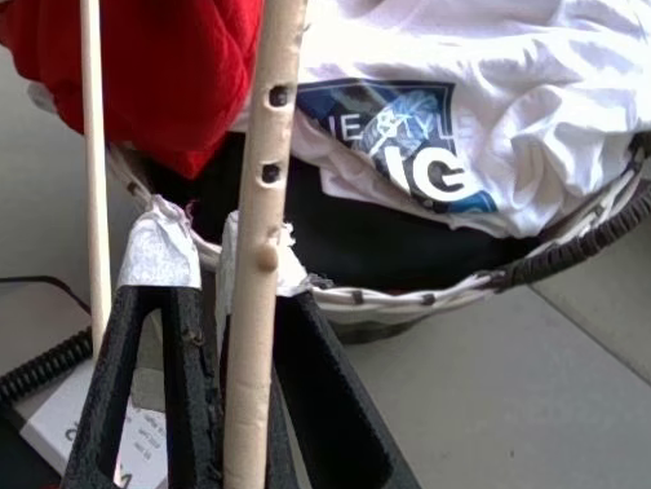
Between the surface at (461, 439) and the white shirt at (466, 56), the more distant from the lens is the surface at (461, 439).
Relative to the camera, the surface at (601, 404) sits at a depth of 0.902 m.
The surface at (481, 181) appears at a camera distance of 0.576 m.
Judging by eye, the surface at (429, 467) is 0.859 m from the camera.
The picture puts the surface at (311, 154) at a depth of 0.585 m.
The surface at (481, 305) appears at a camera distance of 0.906 m.
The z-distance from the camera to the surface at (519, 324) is 0.910 m.
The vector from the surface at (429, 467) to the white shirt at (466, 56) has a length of 0.436 m.
